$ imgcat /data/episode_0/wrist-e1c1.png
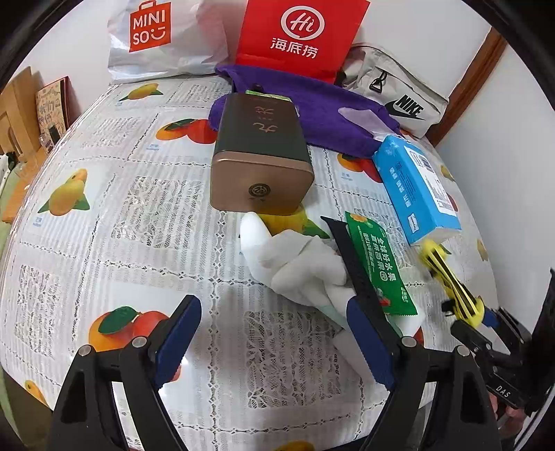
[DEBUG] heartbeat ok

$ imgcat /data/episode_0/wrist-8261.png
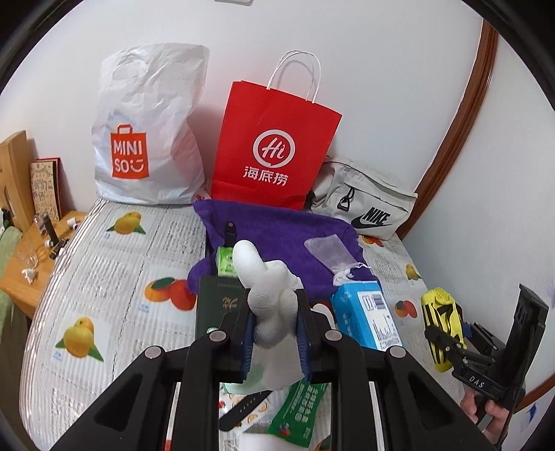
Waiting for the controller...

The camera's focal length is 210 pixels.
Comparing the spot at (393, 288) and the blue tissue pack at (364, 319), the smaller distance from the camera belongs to the blue tissue pack at (364, 319).
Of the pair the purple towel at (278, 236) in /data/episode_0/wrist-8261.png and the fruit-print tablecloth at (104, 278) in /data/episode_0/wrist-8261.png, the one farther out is the purple towel.
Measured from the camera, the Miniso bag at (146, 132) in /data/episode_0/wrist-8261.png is 27 centimeters away.
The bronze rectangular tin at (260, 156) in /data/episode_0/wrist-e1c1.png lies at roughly 15 centimeters from the camera.
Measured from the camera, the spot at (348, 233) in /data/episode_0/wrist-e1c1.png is 20 centimeters away.
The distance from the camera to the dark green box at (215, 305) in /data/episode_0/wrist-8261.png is 24 centimeters.
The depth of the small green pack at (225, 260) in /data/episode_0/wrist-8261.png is 33 centimeters.
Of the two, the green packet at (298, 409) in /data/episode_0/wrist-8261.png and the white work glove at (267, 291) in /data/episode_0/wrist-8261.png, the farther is the green packet.
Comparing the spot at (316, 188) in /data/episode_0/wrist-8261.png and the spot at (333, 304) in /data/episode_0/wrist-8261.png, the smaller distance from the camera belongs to the spot at (333, 304) in /data/episode_0/wrist-8261.png.
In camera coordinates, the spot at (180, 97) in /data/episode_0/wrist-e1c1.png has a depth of 26 centimeters.
